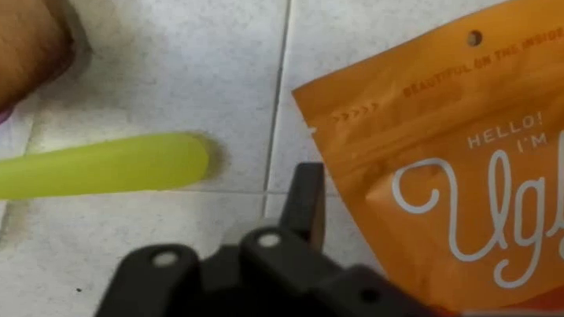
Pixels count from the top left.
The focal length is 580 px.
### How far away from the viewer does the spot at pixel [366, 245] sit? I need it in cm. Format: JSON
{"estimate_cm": 25.2}

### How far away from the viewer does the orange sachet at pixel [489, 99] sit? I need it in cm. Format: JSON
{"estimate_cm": 20.8}

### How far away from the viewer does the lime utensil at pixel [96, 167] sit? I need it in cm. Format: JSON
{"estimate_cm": 21.8}

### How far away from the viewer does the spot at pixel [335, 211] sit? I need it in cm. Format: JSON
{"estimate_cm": 24.1}

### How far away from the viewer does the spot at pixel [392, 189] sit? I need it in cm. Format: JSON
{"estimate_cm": 22.5}

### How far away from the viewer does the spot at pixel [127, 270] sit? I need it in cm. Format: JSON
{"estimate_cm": 11.2}

